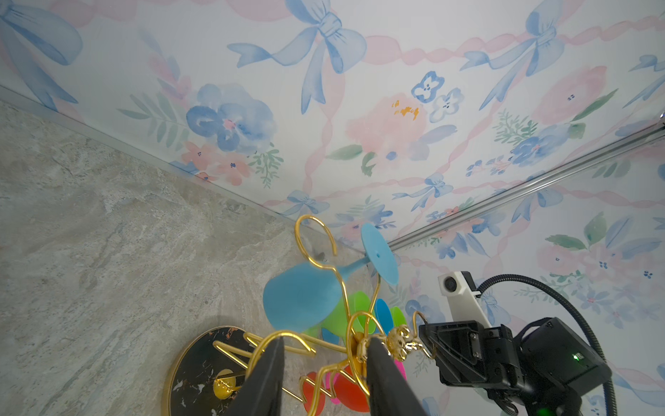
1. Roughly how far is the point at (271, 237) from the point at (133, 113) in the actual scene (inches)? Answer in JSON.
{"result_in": 14}
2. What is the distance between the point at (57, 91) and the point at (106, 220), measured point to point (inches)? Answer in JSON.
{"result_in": 7}
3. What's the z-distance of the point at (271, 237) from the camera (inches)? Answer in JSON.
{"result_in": 24}
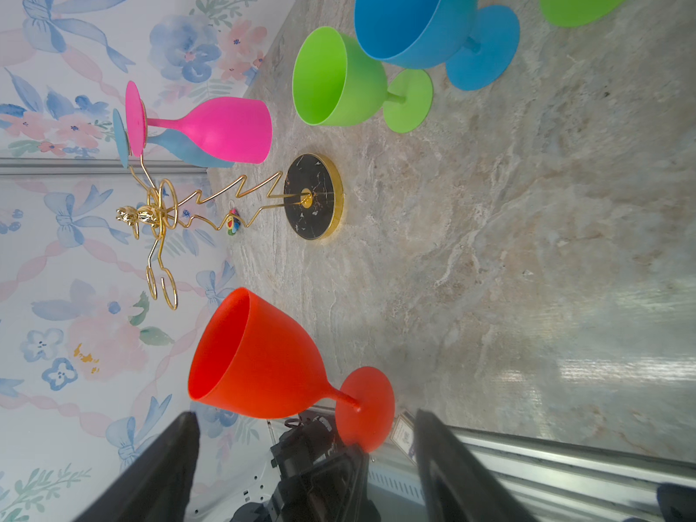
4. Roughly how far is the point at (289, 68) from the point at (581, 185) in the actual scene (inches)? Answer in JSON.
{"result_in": 20}
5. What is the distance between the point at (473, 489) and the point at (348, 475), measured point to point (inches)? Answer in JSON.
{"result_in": 11}
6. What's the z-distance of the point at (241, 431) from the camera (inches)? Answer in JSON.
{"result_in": 32}
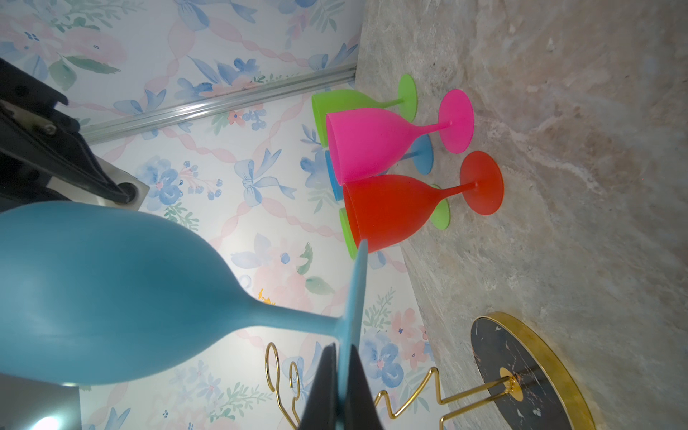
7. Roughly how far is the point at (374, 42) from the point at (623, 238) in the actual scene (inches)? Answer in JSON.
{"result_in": 20}
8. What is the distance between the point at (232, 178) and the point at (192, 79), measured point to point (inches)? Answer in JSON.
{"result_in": 10}
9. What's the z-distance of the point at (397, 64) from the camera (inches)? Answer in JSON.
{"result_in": 17}
